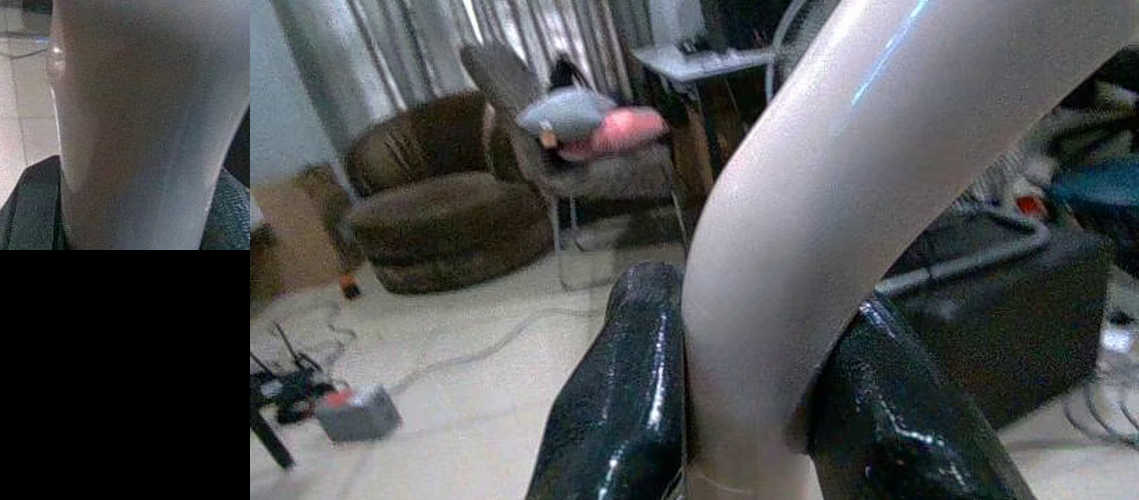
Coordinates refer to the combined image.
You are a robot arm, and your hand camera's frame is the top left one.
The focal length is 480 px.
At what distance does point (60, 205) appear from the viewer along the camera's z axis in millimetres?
71

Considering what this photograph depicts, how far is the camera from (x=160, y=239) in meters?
0.061

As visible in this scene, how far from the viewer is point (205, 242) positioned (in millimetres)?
68

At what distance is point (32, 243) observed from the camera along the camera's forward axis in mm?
63

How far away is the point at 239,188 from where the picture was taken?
0.076 m

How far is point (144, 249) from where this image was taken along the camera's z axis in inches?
2.42
